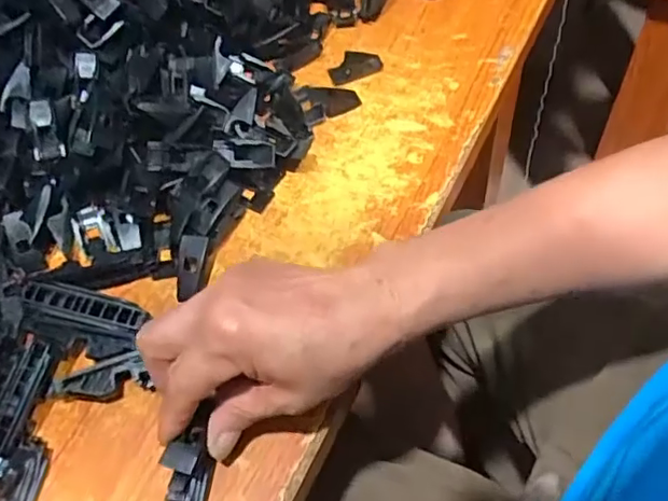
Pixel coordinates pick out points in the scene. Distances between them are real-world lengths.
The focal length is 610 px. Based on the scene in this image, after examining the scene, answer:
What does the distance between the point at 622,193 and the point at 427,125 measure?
0.558 ft

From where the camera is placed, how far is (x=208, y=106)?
429 millimetres

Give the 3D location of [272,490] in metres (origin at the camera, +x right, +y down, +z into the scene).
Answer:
(-0.032, 0.125, 0.319)

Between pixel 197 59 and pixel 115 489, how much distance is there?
0.29 m

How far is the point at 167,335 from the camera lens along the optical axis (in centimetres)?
30.0

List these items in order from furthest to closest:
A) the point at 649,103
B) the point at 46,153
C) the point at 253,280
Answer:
the point at 649,103 → the point at 46,153 → the point at 253,280

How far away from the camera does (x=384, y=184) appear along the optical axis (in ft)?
1.36

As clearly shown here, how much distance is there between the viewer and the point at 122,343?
358mm

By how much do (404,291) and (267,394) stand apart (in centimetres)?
8.3

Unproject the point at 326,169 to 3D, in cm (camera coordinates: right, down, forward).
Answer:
(-0.5, -5.7, 42.8)

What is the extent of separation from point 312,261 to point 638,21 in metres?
1.30

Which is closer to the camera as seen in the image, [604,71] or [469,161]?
[469,161]

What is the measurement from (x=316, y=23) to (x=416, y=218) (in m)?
0.21

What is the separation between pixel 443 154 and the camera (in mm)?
423

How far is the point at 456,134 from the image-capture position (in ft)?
1.42

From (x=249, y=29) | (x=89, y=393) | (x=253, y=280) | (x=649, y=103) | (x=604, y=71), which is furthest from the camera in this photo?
(x=604, y=71)

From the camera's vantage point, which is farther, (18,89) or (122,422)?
(18,89)

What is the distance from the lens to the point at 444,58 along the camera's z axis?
0.47m

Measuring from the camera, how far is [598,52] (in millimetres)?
1445

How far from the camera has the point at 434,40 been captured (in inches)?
19.05

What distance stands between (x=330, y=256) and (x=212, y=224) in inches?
3.06

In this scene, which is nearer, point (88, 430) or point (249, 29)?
point (88, 430)

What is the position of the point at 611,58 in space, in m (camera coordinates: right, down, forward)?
(0.684, -0.473, 1.462)
